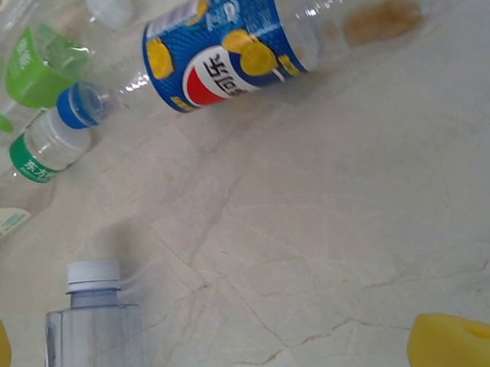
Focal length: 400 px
(1) As the camera sees it, on which side, left or right, is the blue-labelled bottle located at [236, 41] free to be touched without a sideways swipe also catching the purple-tinted bottle located at [88, 348]?
Solution: right
(2) Someone directly behind the camera, looking where it looks, wants to face the purple-tinted bottle located at [88, 348]. Should they turn right or left?
Solution: left
(3) Viewed upside down, would the purple-tinted bottle located at [88, 348] look higher in the photo than the blue-labelled bottle located at [236, 41]?
Solution: yes
